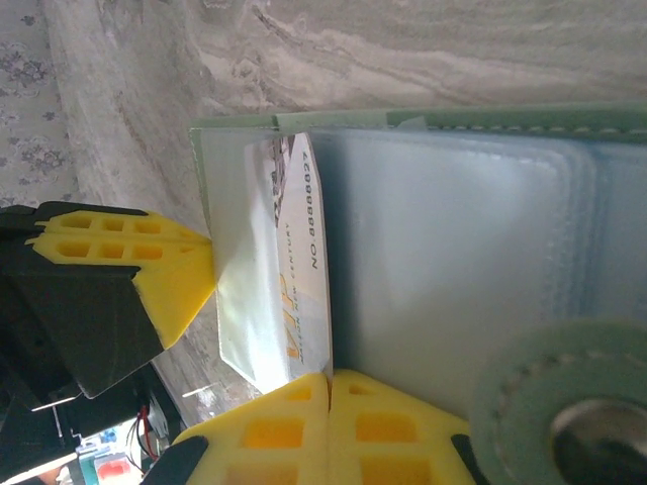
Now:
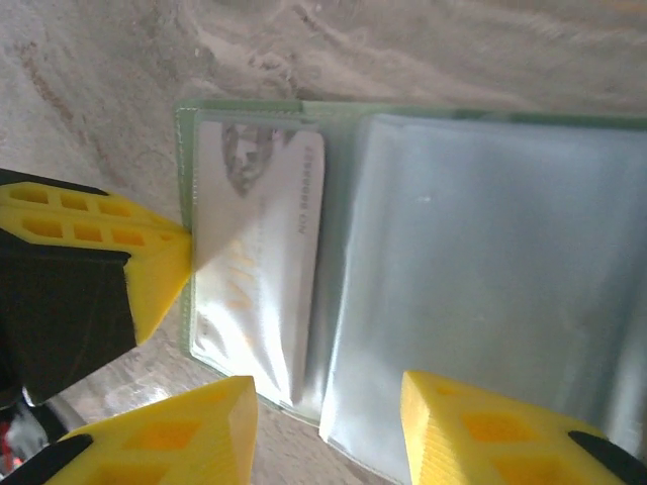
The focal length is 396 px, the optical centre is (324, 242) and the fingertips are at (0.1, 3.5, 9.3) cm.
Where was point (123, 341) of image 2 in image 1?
[150, 345]
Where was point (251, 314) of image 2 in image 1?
[260, 318]
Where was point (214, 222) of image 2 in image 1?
[225, 232]
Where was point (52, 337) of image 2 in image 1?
[87, 342]
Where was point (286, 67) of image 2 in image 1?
[256, 70]
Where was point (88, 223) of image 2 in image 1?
[116, 242]
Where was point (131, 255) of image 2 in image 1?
[142, 268]
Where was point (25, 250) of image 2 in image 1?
[49, 269]
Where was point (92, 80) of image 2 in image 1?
[151, 114]
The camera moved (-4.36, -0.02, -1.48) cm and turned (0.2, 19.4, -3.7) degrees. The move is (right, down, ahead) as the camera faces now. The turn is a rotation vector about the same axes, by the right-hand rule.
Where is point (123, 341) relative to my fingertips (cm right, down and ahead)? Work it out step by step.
Same point in image 1: (150, 345)
Lens distortion: small
Corrected for the turn = (150, 345) rotated by (-0.2, -19.4, 3.7) degrees = (-56, 354)
Parallax in x = -56 − 123 = -179 px
Pixels from centre = -56 − 324 = -380 px
Depth = (focal length × move right − pixels from centre × move ahead) / parallax = (396 × (-4.36) − (-380) × (-1.48)) / (-179) = (-1726.56 − 562.4) / (-179) = -2288.96 / (-179) = 12.8 cm
Right of the camera = (x − centre x) × depth / focal length = (123 − 324) × 12.8 / 396 = -6.5 cm
Down from the camera = (y − centre y) × depth / focal length = (341 − 242) × 12.8 / 396 = 3.2 cm
Offset = (right, down, depth) − fingertips = (-6.5, 3.2, 12.8) − (0.1, 3.5, 9.3) = (-6.6, -0.3, 3.5) cm
If I closed now, would that point be between the fingertips? no
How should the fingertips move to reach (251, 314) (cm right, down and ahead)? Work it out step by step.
Same point in image 1: (260, 318)
Lens distortion: small
Corrected for the turn = (260, 318) rotated by (-0.2, -19.4, 3.7) degrees = (102, 320)
Parallax in x = 102 − 251 = -149 px
Pixels from centre = 102 − 324 = -222 px
Depth = (focal length × move right − pixels from centre × move ahead) / parallax = (396 × (-4.36) − (-222) × (-1.48)) / (-149) = (-1726.56 − 328.56) / (-149) = -2055.12 / (-149) = 13.8 cm
Right of the camera = (x − centre x) × depth / focal length = (251 − 324) × 13.8 / 396 = -2.5 cm
Down from the camera = (y − centre y) × depth / focal length = (314 − 242) × 13.8 / 396 = 2.5 cm
Offset = (right, down, depth) − fingertips = (-2.5, 2.5, 13.8) − (0.1, 3.5, 9.3) = (-2.6, -1.0, 4.5) cm
If I closed now, would that point be between the fingertips? no
